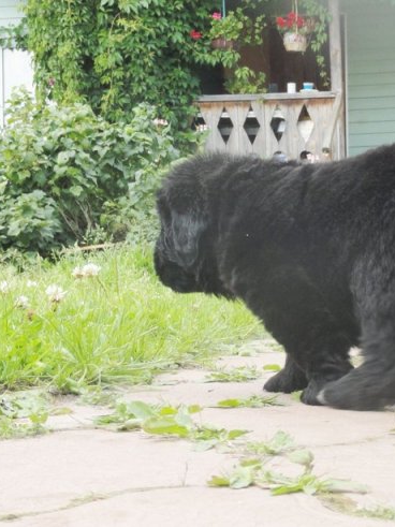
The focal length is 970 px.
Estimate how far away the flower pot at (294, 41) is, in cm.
1403.9
